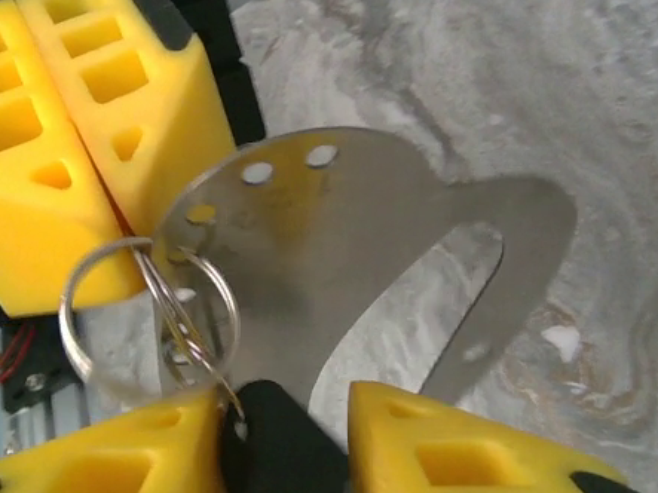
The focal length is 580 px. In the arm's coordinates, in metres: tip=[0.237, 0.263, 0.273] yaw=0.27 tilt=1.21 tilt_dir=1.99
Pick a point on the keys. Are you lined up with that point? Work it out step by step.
Keys: pixel (278, 468)
Spot straight below the gripper: (284, 413)
Offset right in the picture ≈ 0.000 m
Offset up in the picture ≈ -0.009 m
Picture right, in the arm's axes = (cos(yaw), sin(yaw)) = (cos(0.27), sin(0.27)) = (0.964, 0.267)
Picture up, in the arm's axes = (-sin(yaw), cos(yaw)) = (-0.267, 0.964)
Move = offset right · picture right + offset up · picture up = 0.000 · (0.964, 0.267) + (-0.009) · (-0.267, 0.964) = (0.002, -0.009) m
New position = tip + move = (0.237, 0.263) + (0.002, -0.009) = (0.239, 0.254) m
Length of the move = √(0.002² + (-0.009)²) = 0.009 m
Lined up (within 0.02 m)? 0.009 < 0.02, so yes
